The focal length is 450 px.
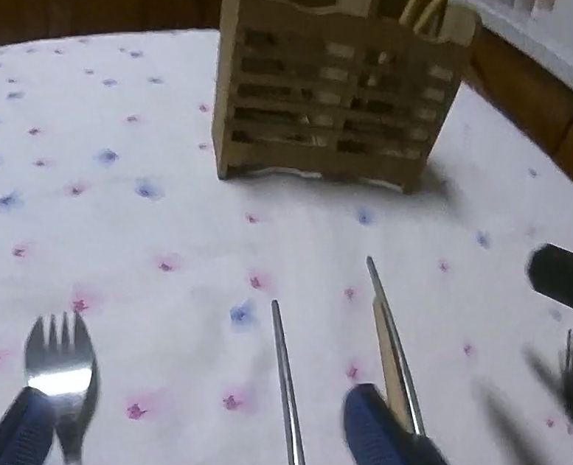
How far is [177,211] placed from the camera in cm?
26.0

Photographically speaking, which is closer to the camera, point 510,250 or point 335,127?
point 335,127

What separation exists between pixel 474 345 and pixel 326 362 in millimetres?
97

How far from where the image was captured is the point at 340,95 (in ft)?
0.84

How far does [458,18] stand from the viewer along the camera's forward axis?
0.26 meters

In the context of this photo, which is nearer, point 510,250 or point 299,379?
point 299,379

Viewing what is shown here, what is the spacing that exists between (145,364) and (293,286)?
0.292 ft

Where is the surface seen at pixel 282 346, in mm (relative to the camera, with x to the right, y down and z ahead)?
(-1, 53, 210)

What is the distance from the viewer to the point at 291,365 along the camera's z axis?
0.20 metres

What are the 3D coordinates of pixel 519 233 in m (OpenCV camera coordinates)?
(0.193, -0.002, 0.341)

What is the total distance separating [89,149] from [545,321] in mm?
332

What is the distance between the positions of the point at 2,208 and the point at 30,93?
0.492 feet

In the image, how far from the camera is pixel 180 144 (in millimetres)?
310

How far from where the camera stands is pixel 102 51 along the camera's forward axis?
407 millimetres

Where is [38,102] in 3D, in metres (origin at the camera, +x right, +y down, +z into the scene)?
(-0.193, -0.110, 0.318)

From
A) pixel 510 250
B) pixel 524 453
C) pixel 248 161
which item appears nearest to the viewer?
pixel 524 453

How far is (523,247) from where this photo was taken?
328mm

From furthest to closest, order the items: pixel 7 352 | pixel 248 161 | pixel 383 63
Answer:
1. pixel 248 161
2. pixel 383 63
3. pixel 7 352

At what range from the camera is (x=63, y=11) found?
103.3 cm

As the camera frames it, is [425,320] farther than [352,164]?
No

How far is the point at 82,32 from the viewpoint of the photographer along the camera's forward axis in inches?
43.18

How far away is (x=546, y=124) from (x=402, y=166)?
1.361 feet

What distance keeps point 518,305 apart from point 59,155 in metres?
0.32
